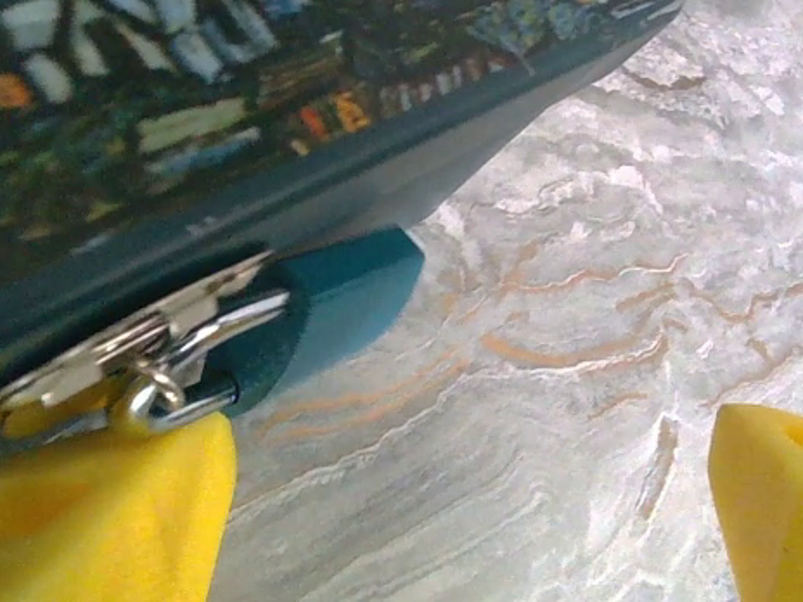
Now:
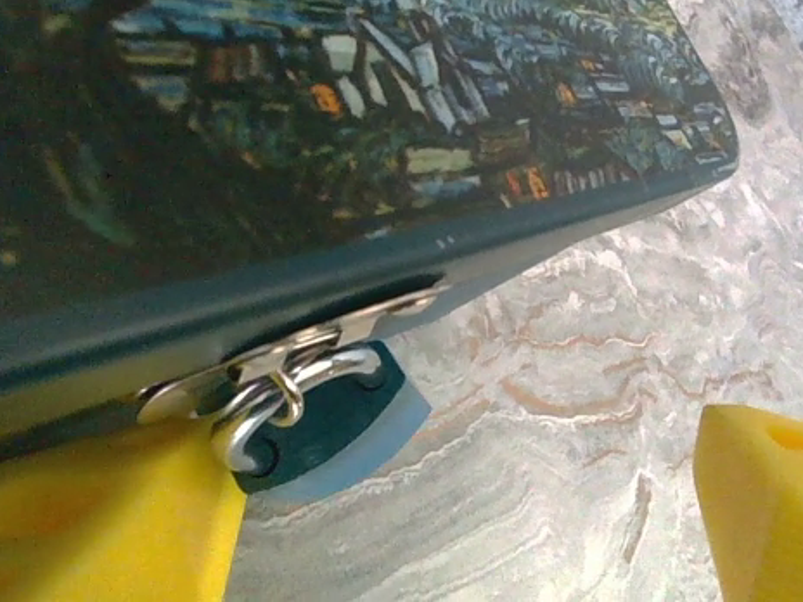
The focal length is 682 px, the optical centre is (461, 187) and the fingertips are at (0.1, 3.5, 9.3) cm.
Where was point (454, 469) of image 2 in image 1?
[421, 444]
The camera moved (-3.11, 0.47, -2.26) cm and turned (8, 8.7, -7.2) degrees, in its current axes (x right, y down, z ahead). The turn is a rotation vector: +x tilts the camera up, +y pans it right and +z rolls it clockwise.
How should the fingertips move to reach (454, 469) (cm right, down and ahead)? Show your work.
In image 1: (421, 444)
Lens distortion: small
With the camera's turn undone = (421, 444) rotated by (-8, -8.7, 7.2) degrees = (268, 553)
Parallax in x = 268 - 454 = -186 px
Pixels from centre = 268 - 461 = -193 px
Depth = (focal length * move right - pixels from centre * move ahead) / parallax = (682 * (-3.11) - (-193) * (-2.26)) / (-186) = (-2121.02 - 436.18) / (-186) = -2557.2 / (-186) = 13.7 cm
Right of the camera = (x - centre x) * depth / focal length = (454 - 461) * 13.7 / 682 = -0.1 cm
Down from the camera = (y - centre y) * depth / focal length = (469 - 187) * 13.7 / 682 = 5.7 cm
Offset = (right, down, depth) - fingertips = (-0.1, 5.7, 13.7) - (0.1, 3.5, 9.3) = (-0.2, 2.2, 4.4) cm
Would closing now pinch that exact spot? no
